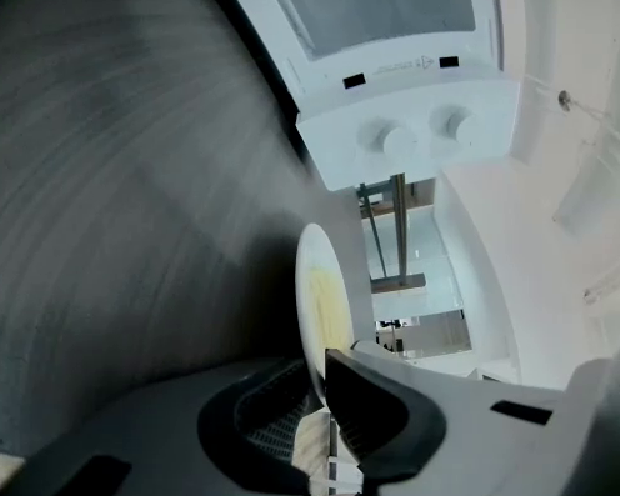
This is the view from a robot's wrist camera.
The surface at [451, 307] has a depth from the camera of 3.27 meters.
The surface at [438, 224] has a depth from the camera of 3.99 meters.
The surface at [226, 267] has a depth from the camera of 0.09 meters.
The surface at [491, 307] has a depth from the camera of 2.04 meters.
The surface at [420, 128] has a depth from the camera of 0.16 meters.
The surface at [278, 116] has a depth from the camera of 0.18 meters.
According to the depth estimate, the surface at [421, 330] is 3.43 meters from the camera.
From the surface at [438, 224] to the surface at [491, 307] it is 2.48 meters.
